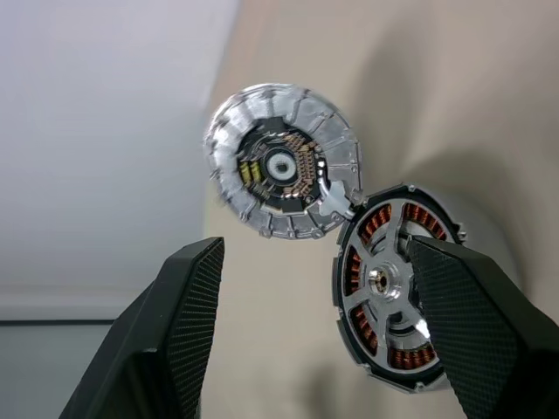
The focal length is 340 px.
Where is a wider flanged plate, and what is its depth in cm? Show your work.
Location: (282, 152)
Edges: (240, 91), (330, 230)
Span in pixels = √((330 - 240)² + (230 - 91)²) = 166 px
Physical span ≈ 8.8 cm
Distance from the camera = focal length · physical span / span in pixels = 340 · 8.8 / 166 = 18.0 cm
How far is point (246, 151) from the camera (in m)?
0.188
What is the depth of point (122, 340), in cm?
6.0
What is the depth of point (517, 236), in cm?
12.9
